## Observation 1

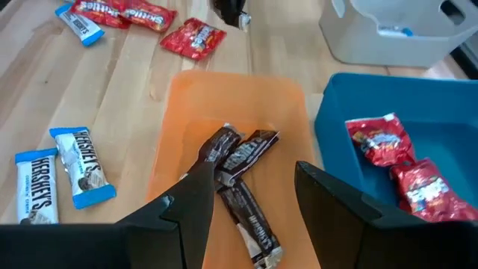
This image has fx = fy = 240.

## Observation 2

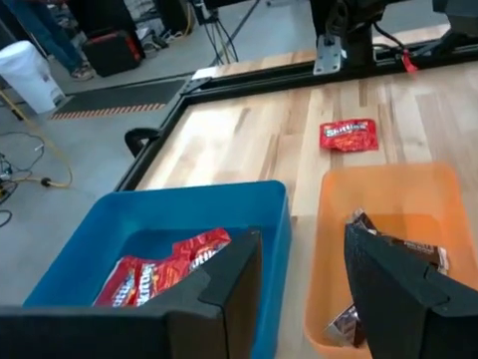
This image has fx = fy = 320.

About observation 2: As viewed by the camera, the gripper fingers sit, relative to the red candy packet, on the left.
